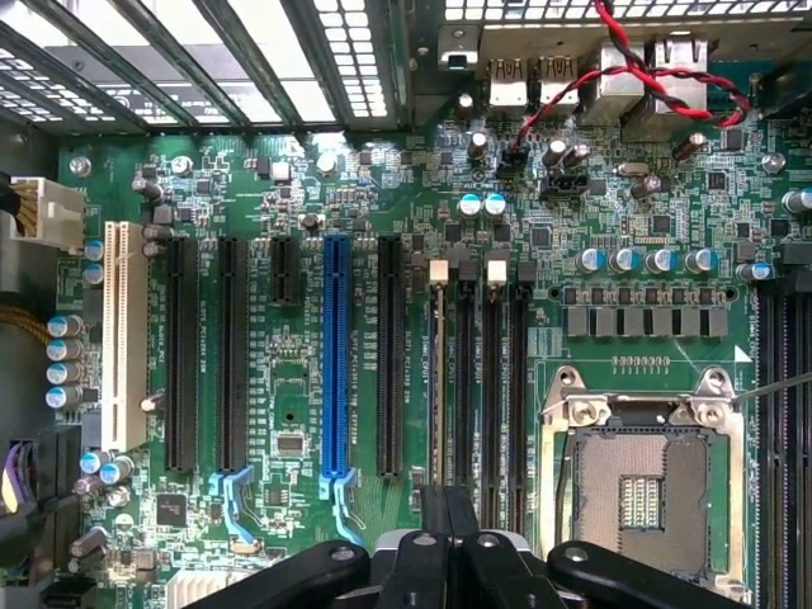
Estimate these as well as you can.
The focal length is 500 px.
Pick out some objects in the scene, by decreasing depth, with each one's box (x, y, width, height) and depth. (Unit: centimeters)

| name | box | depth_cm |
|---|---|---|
| black memory slot | [453, 280, 23, 208] | 19.2 |
| black memory slot | [164, 237, 35, 235] | 19.1 |
| black memory slot | [480, 291, 22, 238] | 18.9 |
| blue expansion slot | [321, 235, 30, 245] | 18.9 |
| black expansion slot | [269, 236, 32, 70] | 18.9 |
| black memory slot | [216, 237, 33, 235] | 18.8 |
| black expansion slot | [377, 236, 28, 241] | 18.8 |
| black memory slot | [426, 287, 19, 195] | 18.7 |
| black expansion slot | [757, 280, 55, 329] | 18.6 |
| green motherboard | [60, 119, 752, 490] | 18.5 |
| white expansion slot | [102, 222, 46, 228] | 18.4 |
| white power connector | [10, 176, 76, 74] | 18.3 |
| black memory slot | [508, 284, 24, 250] | 18.0 |

